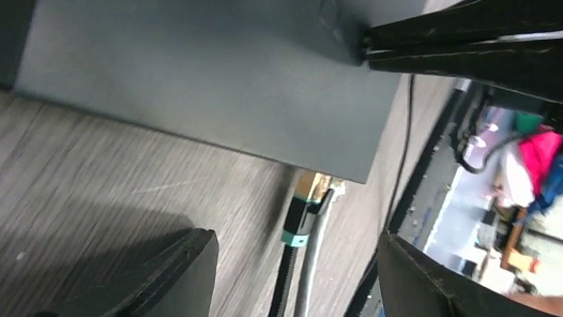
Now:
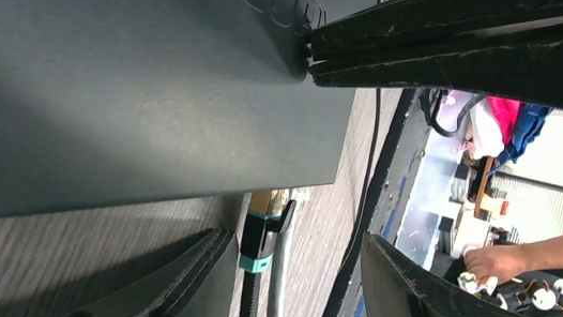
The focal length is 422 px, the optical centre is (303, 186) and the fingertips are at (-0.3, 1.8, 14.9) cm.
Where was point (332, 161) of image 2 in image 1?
[367, 160]
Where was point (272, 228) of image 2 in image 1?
[311, 210]
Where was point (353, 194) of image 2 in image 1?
[380, 211]
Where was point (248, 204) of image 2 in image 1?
[295, 188]
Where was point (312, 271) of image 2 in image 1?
[336, 272]
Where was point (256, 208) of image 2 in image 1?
[300, 192]
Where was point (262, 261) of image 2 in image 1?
[300, 238]
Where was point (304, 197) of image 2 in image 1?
[340, 192]
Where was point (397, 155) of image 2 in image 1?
[424, 185]
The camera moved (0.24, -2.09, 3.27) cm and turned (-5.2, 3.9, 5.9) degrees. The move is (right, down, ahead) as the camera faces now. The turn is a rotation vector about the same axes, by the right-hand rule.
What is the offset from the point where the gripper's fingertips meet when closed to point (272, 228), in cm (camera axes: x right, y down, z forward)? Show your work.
Match in image 1: (311, 210)
Lens distortion: small
Without the rotation = (311, 210) rotated by (5.2, -3.9, -5.9) degrees = (283, 172)
Disparity in y = 172 - 228 = -56 px
Pixels from centre = 172 - 186 = -14 px
Depth = (focal length · move down - pixels from centre · move ahead) / disparity = (422 · (-2.09) - (-14) · 3.27) / (-56) = (-881.98 - (-45.78)) / (-56) = -836.2 / (-56) = 14.9 cm
Right of the camera = (x - centre x) · depth / focal length = (272 - 303) · 14.9 / 422 = -1.1 cm
Down from the camera = (y - centre y) · depth / focal length = (228 - 186) · 14.9 / 422 = 1.5 cm
Offset = (right, down, depth) - fingertips = (-1.1, 1.5, 14.9) - (-0.3, 1.8, 14.9) = (-0.8, -0.3, 0.0) cm
Would closing now pinch that exact spot? yes
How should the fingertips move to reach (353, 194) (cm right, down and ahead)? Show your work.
Match in image 1: (380, 211)
Lens distortion: small
Without the rotation = (380, 211) rotated by (5.2, -3.9, -5.9) degrees = (351, 166)
Disparity in y = 166 - 194 = -28 px
Pixels from centre = 166 - 186 = -20 px
Depth = (focal length · move down - pixels from centre · move ahead) / disparity = (422 · (-2.09) - (-20) · 3.27) / (-28) = (-881.98 - (-65.4)) / (-28) = -816.58 / (-28) = 29.2 cm
Right of the camera = (x - centre x) · depth / focal length = (353 - 303) · 29.2 / 422 = 3.5 cm
Down from the camera = (y - centre y) · depth / focal length = (194 - 186) · 29.2 / 422 = 0.6 cm
Offset = (right, down, depth) - fingertips = (3.5, 0.6, 29.2) - (-0.3, 1.8, 14.9) = (3.8, -1.2, 14.3) cm
Would closing now pinch that exact spot? no
